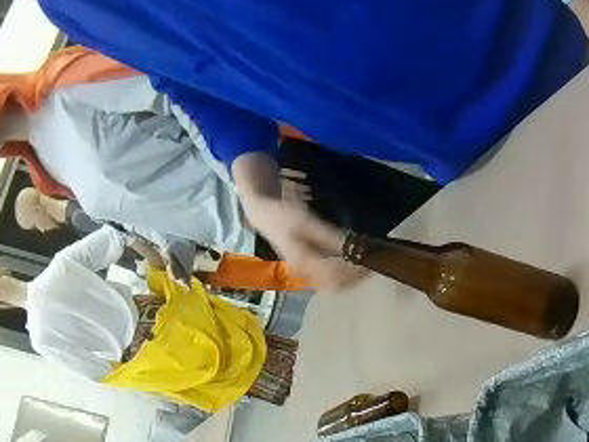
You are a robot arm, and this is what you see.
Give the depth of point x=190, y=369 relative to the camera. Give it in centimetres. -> Roughly 261.7 centimetres from the viewpoint.
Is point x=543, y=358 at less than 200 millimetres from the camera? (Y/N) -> N
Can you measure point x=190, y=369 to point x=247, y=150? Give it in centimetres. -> Roughly 181.7 centimetres in a straight line.
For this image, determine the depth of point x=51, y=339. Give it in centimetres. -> That's 261.0 centimetres.
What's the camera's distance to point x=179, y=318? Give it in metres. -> It's about 2.645 metres away.
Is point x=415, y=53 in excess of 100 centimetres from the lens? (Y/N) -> N
